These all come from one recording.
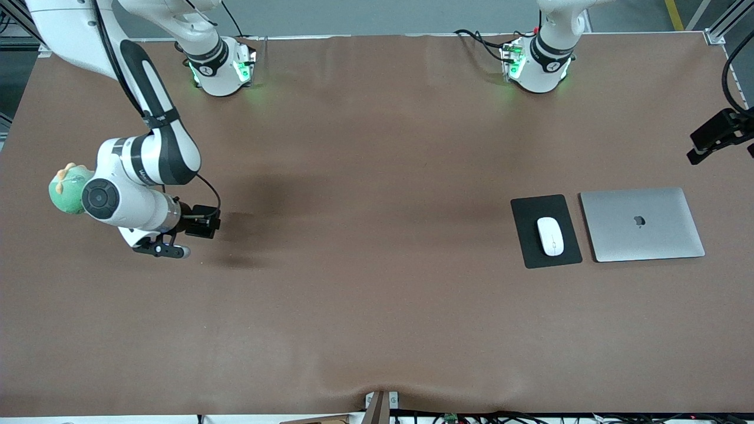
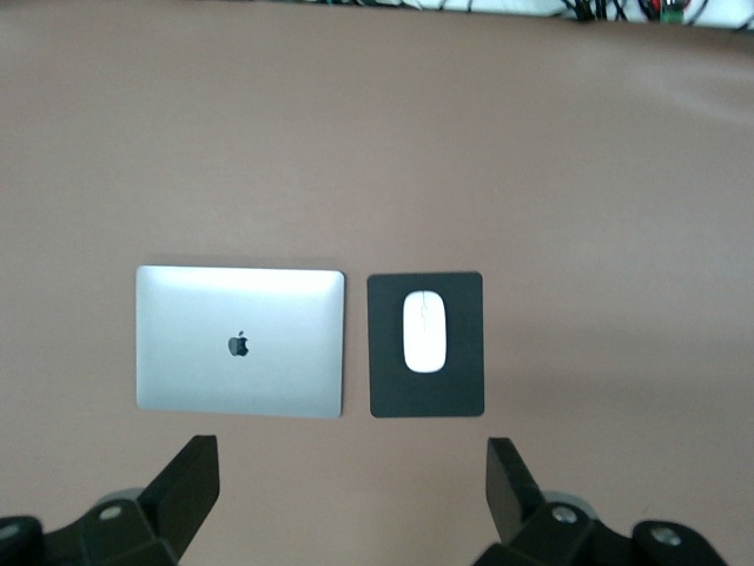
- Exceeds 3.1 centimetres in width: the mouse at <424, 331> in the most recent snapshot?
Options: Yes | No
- Yes
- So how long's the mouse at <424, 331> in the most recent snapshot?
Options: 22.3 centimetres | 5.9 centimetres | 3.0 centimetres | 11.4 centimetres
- 11.4 centimetres
